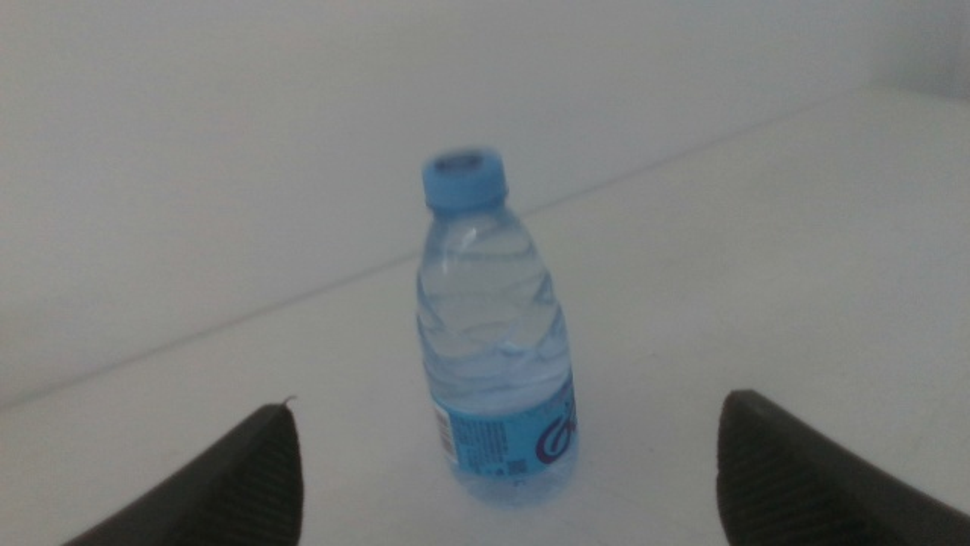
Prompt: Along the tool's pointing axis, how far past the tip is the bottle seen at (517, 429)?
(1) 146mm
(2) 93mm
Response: 1

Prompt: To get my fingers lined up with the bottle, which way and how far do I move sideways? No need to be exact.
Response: 9mm right

